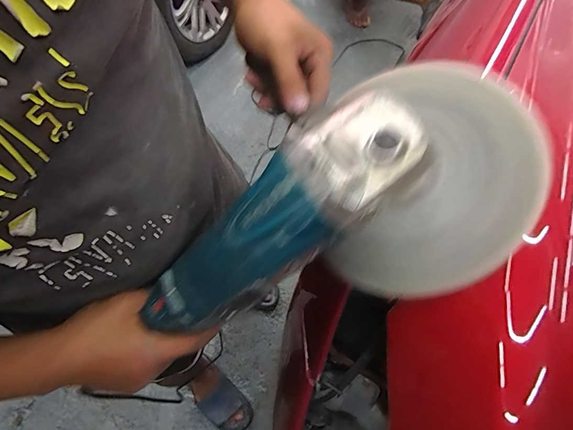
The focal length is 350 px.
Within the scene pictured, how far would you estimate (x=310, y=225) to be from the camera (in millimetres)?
273

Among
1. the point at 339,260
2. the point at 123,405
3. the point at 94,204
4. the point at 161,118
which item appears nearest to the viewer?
the point at 94,204

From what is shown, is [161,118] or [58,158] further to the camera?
[161,118]

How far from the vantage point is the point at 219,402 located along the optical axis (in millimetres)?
1104

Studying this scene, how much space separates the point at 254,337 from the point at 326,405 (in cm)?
64.3

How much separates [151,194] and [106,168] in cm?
4.5

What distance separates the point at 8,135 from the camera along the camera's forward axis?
0.605ft

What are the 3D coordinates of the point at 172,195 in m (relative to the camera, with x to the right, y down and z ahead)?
(-0.103, -0.018, 0.317)

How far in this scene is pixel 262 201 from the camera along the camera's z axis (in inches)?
11.41

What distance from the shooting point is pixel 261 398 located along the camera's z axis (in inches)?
44.34

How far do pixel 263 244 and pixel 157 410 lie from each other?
109.6 centimetres

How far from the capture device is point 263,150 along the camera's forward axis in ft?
4.915

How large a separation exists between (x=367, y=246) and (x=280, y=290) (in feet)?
3.119

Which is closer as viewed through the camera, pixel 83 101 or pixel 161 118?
pixel 83 101

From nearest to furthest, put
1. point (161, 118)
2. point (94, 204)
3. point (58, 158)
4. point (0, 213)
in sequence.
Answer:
1. point (0, 213)
2. point (58, 158)
3. point (94, 204)
4. point (161, 118)

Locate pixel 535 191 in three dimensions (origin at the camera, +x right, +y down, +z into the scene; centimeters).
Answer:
(21.0, -2.0, 30.4)

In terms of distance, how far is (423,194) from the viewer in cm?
34.4

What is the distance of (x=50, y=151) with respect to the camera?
8.39 inches

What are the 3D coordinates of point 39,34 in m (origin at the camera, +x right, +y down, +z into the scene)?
(-0.126, -0.092, 0.180)

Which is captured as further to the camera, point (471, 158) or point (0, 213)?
point (471, 158)

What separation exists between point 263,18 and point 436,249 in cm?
26.0

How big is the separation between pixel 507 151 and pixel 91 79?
1.082ft

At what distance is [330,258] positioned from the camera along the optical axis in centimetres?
39.5
